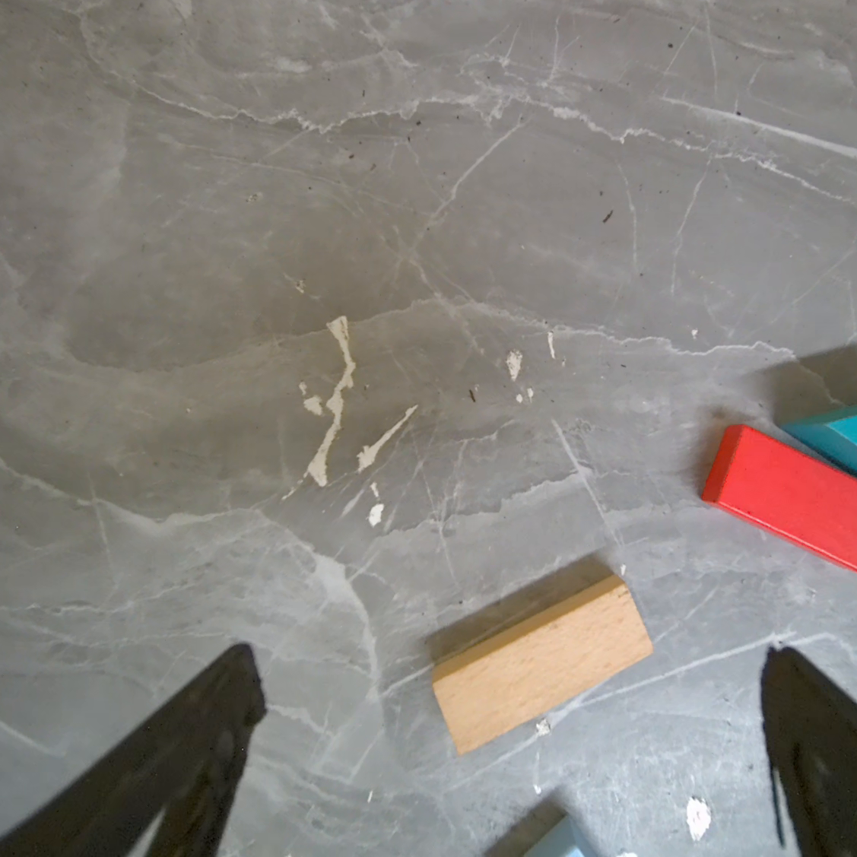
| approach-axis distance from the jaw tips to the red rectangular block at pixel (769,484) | 0.087 meters. |
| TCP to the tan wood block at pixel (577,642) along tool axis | 0.057 meters. |
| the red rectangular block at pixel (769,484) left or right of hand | Right. |
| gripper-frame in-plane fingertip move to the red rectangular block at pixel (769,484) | Right 0.096 meters, down 0.023 meters. |
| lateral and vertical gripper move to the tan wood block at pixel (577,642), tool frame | Right 0.026 meters, down 0.063 meters. |
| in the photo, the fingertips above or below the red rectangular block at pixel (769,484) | Below. |
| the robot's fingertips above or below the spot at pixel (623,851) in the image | Above. |
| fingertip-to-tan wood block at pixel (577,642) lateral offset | Right 0.026 meters. |
